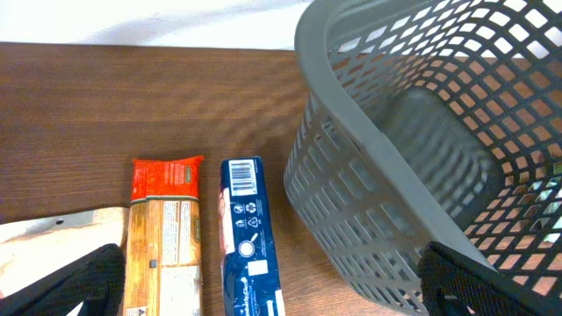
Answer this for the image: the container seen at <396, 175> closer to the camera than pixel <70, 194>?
yes
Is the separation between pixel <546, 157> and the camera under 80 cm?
yes
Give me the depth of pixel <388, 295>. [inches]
10.6
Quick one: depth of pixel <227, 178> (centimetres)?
34.1
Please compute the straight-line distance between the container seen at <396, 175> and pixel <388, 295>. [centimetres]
17.2
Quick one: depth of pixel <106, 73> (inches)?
17.5
